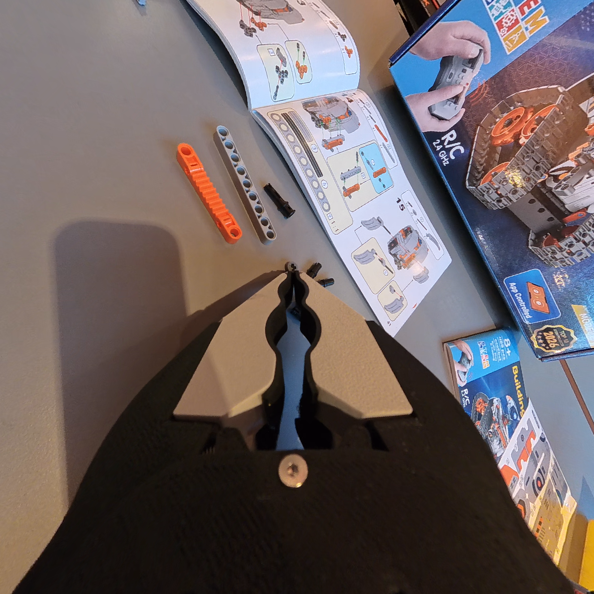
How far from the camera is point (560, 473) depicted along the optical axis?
27.3 centimetres

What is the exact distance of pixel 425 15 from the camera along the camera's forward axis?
1.033 ft

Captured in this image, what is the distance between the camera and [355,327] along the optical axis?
0.306 ft

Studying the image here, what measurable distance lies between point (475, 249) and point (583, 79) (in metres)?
0.144

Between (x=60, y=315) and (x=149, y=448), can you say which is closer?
(x=149, y=448)

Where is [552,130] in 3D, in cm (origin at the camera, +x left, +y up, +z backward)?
(-19.3, 12.6, -18.8)

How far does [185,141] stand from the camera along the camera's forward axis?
13.9 cm

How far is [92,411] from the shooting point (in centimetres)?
9.9

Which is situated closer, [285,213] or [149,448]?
[149,448]

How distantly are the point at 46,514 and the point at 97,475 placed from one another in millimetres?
69

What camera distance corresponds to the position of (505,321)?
28.2 centimetres

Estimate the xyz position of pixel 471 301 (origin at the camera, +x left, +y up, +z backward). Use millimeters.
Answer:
(-179, -5, -255)

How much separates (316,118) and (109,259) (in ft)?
0.543

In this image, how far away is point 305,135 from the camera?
172mm

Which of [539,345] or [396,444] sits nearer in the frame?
[396,444]

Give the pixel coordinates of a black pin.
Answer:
[290,266]

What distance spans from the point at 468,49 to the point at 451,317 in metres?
0.214

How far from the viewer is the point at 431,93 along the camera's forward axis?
0.212 meters
